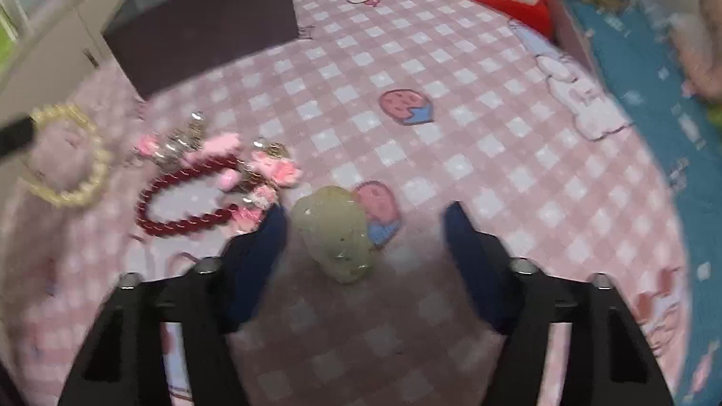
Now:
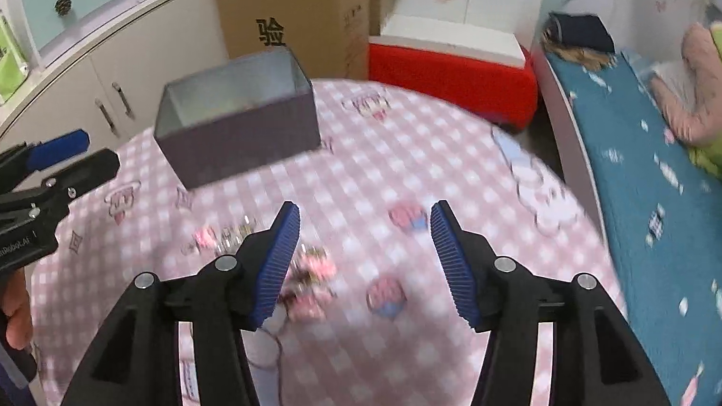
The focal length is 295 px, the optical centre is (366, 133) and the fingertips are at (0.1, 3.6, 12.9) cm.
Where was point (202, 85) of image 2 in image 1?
out of view
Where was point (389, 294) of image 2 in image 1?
[376, 211]
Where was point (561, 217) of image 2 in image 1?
[605, 124]
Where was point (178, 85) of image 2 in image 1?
out of view
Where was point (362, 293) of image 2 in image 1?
[336, 206]
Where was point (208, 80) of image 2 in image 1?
out of view
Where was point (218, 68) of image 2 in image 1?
out of view
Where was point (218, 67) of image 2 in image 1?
out of view
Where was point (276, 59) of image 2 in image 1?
out of view
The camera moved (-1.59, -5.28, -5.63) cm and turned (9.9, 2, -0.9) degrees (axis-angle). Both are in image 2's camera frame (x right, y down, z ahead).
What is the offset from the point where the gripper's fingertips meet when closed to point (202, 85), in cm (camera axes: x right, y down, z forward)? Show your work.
Same point in image 1: out of view, so can't triangulate
Depth by eye: about 27.7 cm
Right of the camera: about -17.5 cm
Down from the camera: about -5.1 cm
From the fingertips = (right, down, depth) - fingertips = (-17.5, -5.1, 27.7) - (0.1, 3.6, 12.9) = (-17.6, -8.7, 14.8) cm
Is that point where the fingertips would close? no
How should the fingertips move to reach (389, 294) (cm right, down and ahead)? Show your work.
Same point in image 1: (376, 211)
Lens distortion: too large to triangulate
Depth by eye: about 17.8 cm
Right of the camera: about 1.6 cm
Down from the camera: about 10.9 cm
From the fingertips = (right, down, depth) - fingertips = (1.6, 10.9, 17.8) - (0.1, 3.6, 12.9) = (1.5, 7.3, 4.9) cm
Is that point where the fingertips would close? no
